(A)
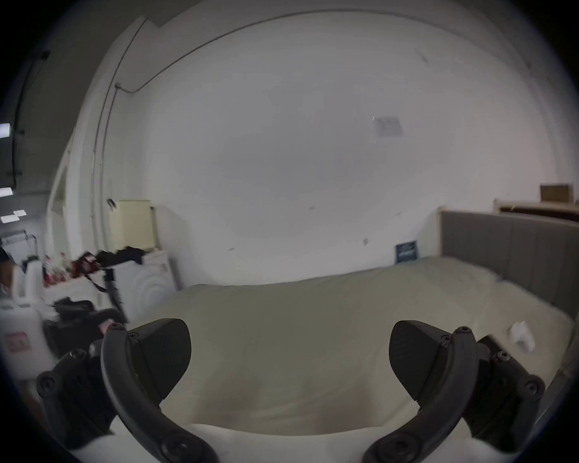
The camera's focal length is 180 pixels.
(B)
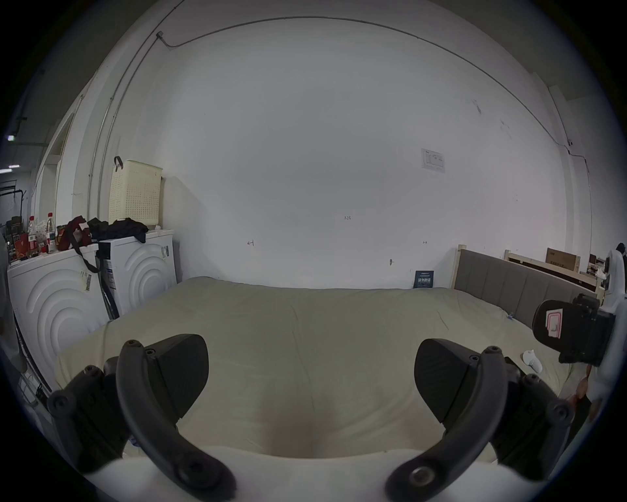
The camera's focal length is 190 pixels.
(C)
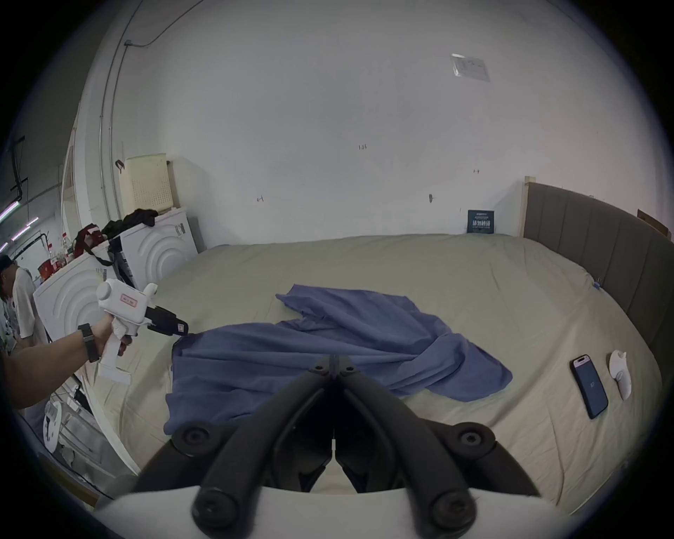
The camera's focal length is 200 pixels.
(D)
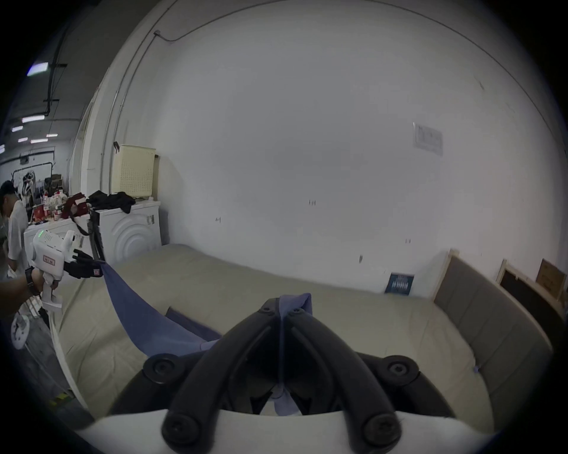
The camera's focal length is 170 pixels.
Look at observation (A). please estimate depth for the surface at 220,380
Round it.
approx. 39cm
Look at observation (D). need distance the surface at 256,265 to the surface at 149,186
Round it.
approx. 122cm
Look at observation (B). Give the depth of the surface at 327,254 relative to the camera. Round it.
approx. 123cm
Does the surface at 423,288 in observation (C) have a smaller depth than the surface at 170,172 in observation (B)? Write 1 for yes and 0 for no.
1
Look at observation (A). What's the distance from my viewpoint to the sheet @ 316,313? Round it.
approx. 75cm
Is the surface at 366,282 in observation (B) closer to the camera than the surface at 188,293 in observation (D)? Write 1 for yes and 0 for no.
0
